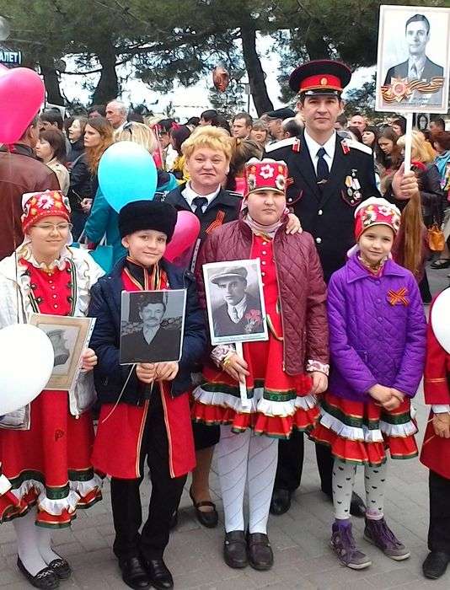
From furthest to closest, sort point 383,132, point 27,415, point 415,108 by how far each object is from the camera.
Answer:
point 383,132 > point 415,108 > point 27,415

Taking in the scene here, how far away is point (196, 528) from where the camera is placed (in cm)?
371

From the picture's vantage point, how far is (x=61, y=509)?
9.64 feet

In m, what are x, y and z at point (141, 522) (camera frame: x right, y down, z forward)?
(-0.40, 1.10, 3.42)

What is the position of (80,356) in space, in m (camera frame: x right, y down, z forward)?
(-0.58, 0.25, 2.84)

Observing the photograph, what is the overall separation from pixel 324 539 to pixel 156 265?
168 centimetres

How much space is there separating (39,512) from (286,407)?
1144 millimetres

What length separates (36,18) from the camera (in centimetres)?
1877

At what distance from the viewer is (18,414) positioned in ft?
9.22

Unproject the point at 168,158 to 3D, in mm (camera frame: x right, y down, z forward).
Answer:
(-743, -1778, 9234)

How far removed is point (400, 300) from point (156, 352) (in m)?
1.18

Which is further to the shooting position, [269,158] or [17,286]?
[269,158]

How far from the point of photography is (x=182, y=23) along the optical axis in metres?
18.0

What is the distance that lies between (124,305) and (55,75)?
2043 centimetres

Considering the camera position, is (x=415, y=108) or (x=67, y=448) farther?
(x=415, y=108)

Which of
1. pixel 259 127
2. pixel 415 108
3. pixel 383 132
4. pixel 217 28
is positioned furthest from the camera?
pixel 217 28

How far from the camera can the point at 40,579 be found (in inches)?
123

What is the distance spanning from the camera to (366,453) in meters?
3.22

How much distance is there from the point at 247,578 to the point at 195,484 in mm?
695

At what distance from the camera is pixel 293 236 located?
3283mm

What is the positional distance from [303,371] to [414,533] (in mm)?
1161

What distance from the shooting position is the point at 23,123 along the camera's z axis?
294 cm

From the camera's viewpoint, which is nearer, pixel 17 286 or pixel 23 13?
pixel 17 286
